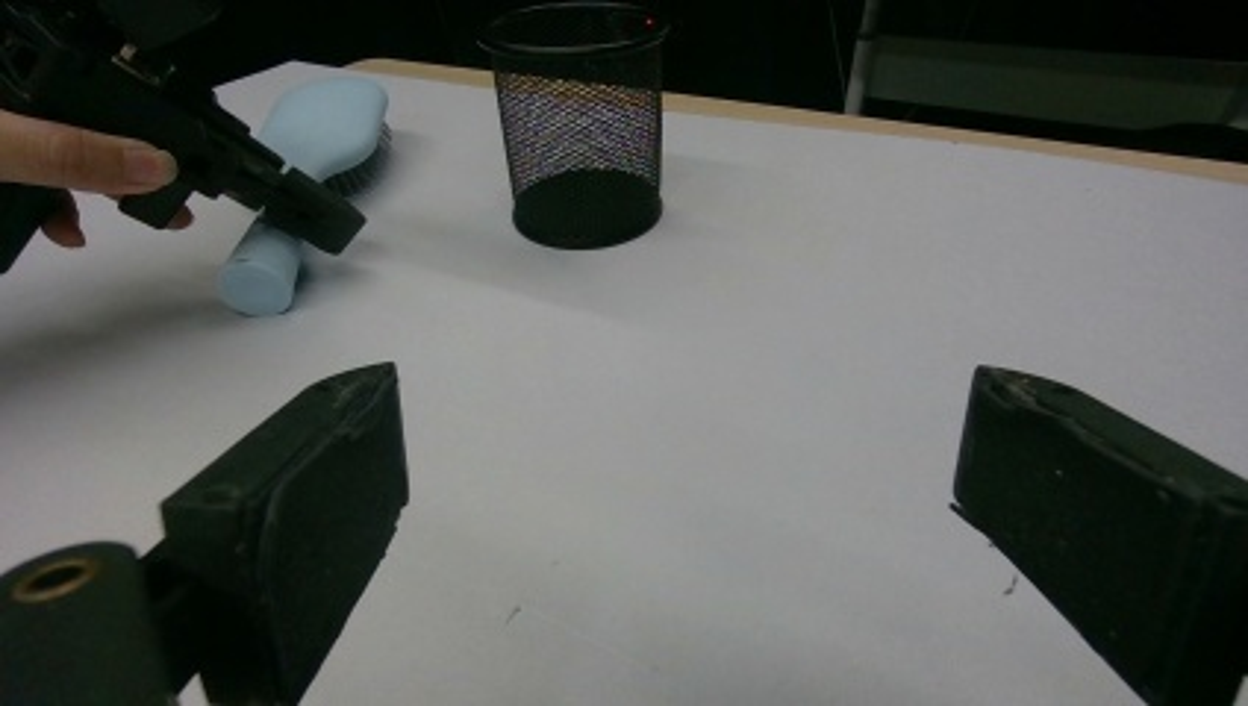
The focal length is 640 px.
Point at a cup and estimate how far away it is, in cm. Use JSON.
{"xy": [575, 51], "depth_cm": 26.3}
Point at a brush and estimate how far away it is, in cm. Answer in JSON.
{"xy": [328, 130], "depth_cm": 37.3}
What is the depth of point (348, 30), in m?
1.447
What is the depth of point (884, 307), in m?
0.282
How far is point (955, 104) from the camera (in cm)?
154.9
